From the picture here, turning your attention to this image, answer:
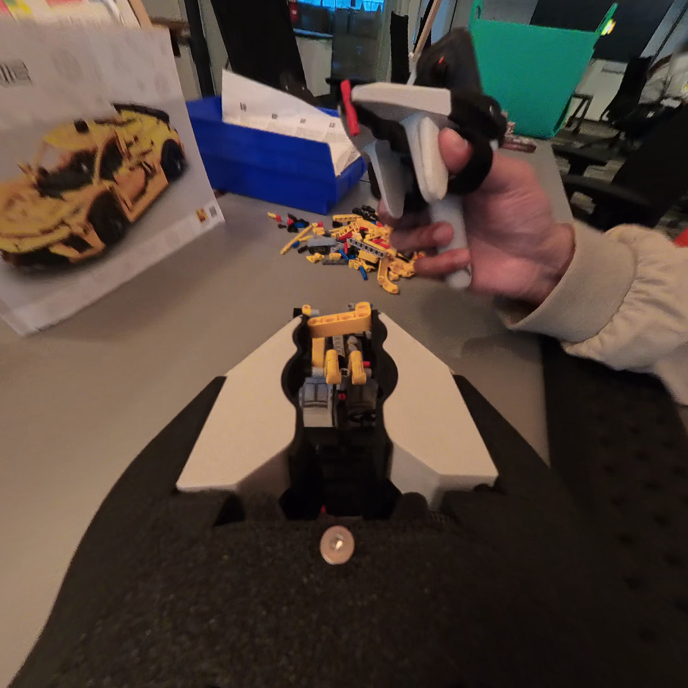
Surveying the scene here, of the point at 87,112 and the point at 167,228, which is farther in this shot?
the point at 167,228

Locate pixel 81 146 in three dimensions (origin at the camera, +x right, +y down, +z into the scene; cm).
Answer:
(-23.0, -17.3, 25.3)

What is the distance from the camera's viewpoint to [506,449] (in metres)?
0.071

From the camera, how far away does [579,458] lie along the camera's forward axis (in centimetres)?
20.3

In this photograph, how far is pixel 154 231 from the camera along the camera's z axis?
0.336m

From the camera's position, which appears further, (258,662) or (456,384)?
(456,384)

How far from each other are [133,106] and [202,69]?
1.322ft

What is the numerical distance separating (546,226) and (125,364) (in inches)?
13.84

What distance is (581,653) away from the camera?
3.9 cm

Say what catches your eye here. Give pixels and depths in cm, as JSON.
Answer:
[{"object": "blue bin", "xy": [275, 167], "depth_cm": 43.1}, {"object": "set box", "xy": [93, 167], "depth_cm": 26.4}, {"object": "grey table", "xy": [111, 391], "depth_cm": 22.8}, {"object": "teal bin", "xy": [532, 67], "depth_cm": 92.6}, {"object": "yellow angled beam", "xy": [340, 320], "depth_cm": 13.4}, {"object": "beige sleeve", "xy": [625, 297], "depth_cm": 22.8}]

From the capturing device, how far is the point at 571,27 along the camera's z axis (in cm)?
381.8

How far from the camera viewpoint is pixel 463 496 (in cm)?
6.1

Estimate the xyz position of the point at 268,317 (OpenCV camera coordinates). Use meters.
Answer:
(-0.078, -0.028, 0.298)

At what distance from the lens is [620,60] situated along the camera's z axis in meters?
3.920

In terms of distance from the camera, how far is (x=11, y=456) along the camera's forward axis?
7.50 inches

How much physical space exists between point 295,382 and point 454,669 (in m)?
0.076

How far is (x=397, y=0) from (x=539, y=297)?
7.286 metres

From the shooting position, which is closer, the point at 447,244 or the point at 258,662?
the point at 258,662
